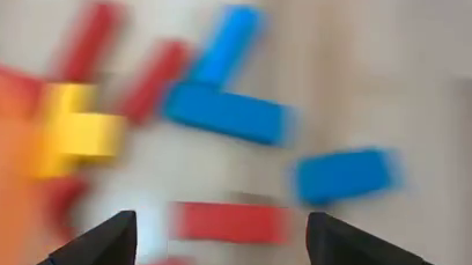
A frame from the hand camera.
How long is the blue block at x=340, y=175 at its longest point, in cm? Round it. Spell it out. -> six centimetres
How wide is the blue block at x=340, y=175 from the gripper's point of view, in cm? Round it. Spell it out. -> three centimetres
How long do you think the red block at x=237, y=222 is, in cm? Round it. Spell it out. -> seven centimetres
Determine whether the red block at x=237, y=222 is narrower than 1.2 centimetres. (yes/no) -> no
